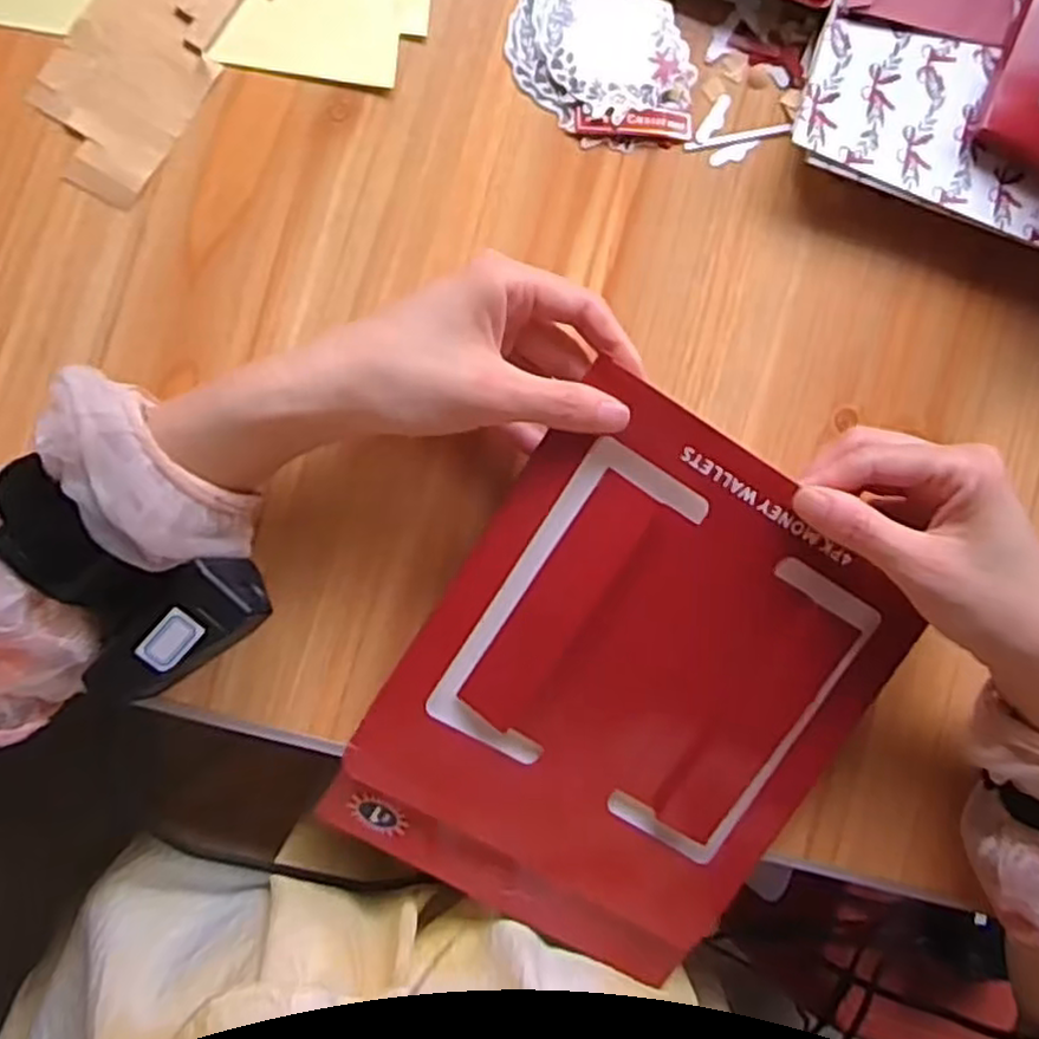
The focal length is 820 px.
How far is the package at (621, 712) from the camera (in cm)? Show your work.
Edge pixels: (773, 469), (481, 904)
Actual size ≈ 23.8 cm
Size in the image = sqrt((773 - 481)^2 + (904 - 469)^2) = 524 px
Distance from the camera = focal length * actual size / size in the image = 820 * 23.8 / 524 = 37.2 cm
